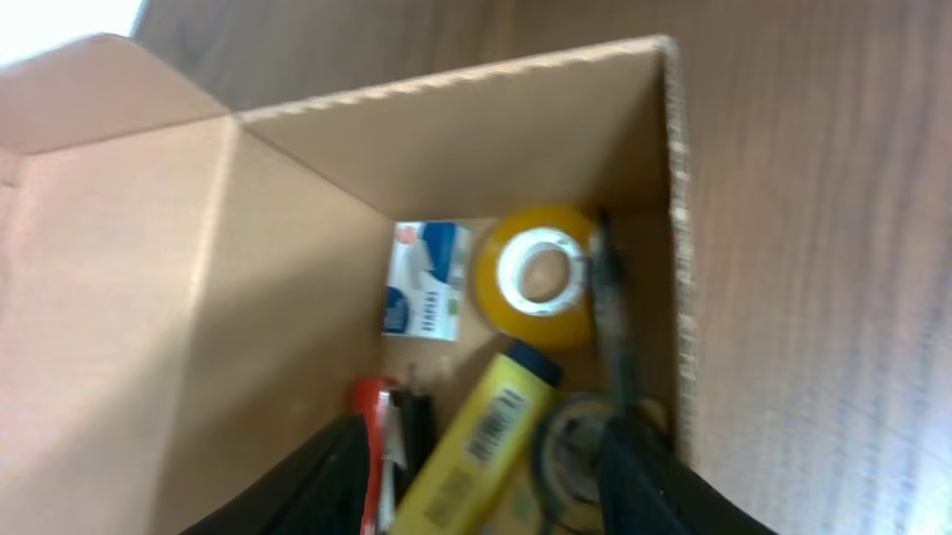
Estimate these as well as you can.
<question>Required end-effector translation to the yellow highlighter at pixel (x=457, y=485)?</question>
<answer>left 0.006 m / down 0.055 m / forward 0.034 m</answer>
